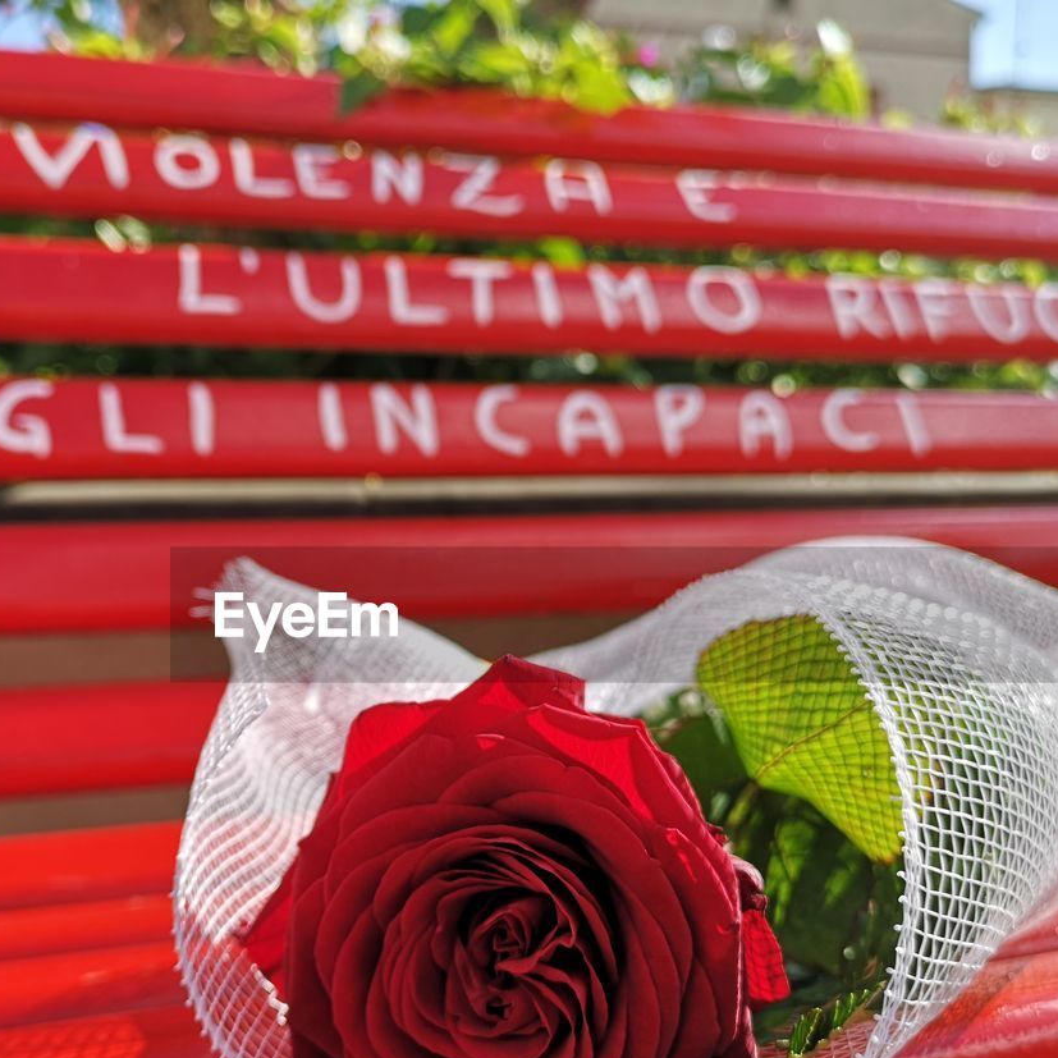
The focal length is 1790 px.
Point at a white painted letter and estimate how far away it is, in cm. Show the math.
Location: (72, 154)
Edges: (18, 150), (124, 159)
Size in the image = sqrt((124 - 18)^2 + (159 - 150)^2) = 106 px
True size: about 3.9 cm
Distance = focal length * true size / size in the image = 1790 * 3.9 / 106 = 65.9 cm
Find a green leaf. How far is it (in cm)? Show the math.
Location: (807, 727)
Edges: (736, 630), (900, 848)
Size in the image = sqrt((900 - 736)^2 + (848 - 630)^2) = 273 px
True size: about 5.6 cm
Distance = focal length * true size / size in the image = 1790 * 5.6 / 273 = 36.7 cm
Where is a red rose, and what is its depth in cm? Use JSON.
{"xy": [518, 937], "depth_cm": 29.6}
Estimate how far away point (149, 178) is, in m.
0.657
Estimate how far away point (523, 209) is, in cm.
70.5
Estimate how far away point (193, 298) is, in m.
0.643
